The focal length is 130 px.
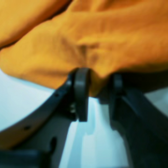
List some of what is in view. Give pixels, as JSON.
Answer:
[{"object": "t-shirt", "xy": [111, 39]}]

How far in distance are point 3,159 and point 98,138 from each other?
95 mm

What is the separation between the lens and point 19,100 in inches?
8.43

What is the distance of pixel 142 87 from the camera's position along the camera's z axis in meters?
0.098

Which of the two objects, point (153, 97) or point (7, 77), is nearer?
point (153, 97)

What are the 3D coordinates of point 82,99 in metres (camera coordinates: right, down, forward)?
(0.000, 0.011, 0.090)

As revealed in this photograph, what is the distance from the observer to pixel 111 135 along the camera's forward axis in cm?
11.5

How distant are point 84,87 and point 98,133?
0.194 feet

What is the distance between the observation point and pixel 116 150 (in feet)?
0.361

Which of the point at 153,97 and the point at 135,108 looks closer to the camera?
the point at 135,108

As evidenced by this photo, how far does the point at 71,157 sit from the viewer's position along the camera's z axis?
139 mm

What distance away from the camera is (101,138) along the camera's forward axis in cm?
12.0

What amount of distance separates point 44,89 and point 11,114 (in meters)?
0.094

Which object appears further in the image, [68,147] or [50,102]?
[68,147]

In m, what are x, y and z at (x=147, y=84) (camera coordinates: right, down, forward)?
(0.050, 0.000, 0.096)

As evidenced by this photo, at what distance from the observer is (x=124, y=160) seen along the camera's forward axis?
0.105 meters

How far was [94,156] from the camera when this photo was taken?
12.2cm
